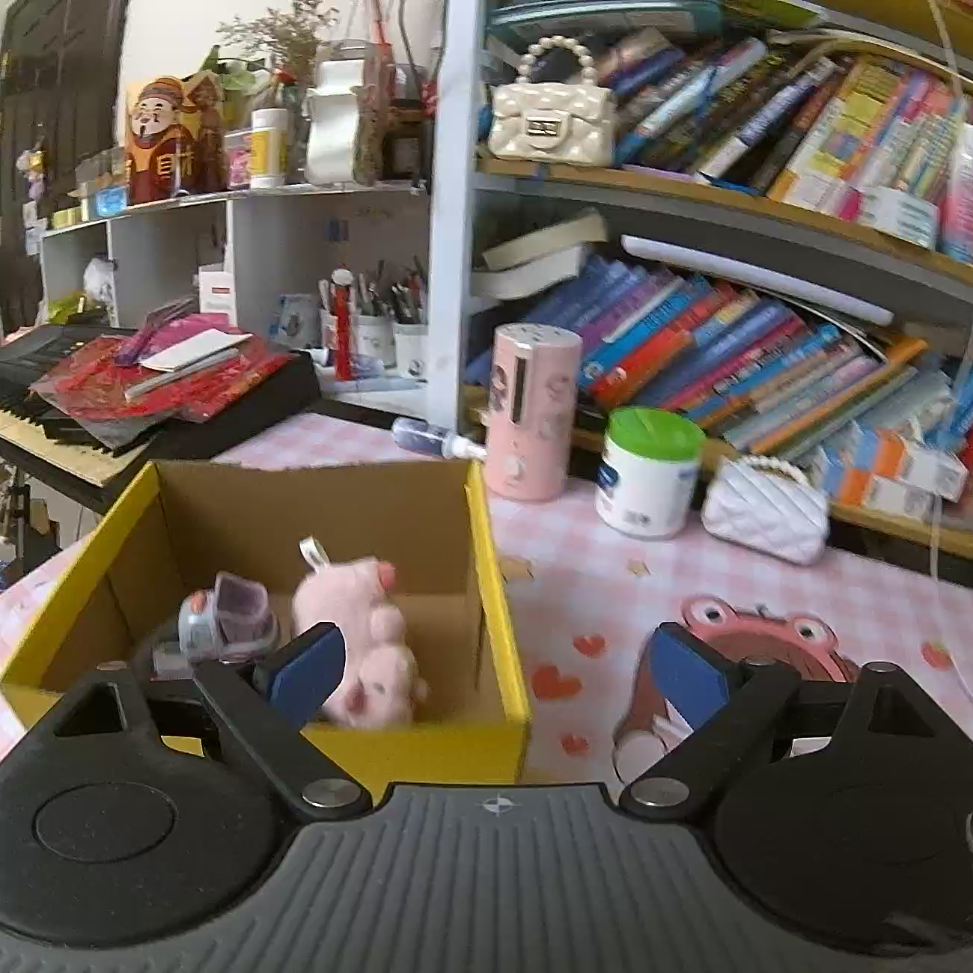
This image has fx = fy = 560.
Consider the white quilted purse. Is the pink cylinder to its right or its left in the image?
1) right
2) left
2

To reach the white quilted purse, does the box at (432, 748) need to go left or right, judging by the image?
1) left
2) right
2

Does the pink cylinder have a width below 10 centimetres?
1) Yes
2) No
1

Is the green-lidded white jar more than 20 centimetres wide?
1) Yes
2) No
2

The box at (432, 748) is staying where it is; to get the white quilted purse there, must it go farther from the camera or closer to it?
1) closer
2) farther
1

